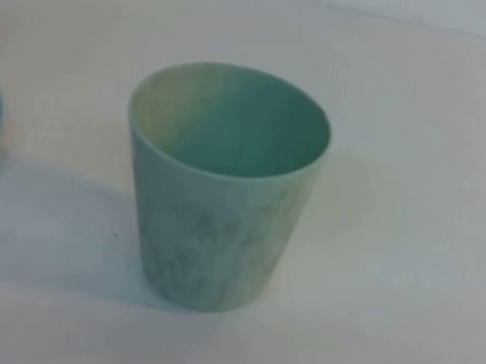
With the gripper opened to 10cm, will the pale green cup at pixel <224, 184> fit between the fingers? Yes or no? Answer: yes
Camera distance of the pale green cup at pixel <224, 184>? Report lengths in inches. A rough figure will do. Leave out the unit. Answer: 9
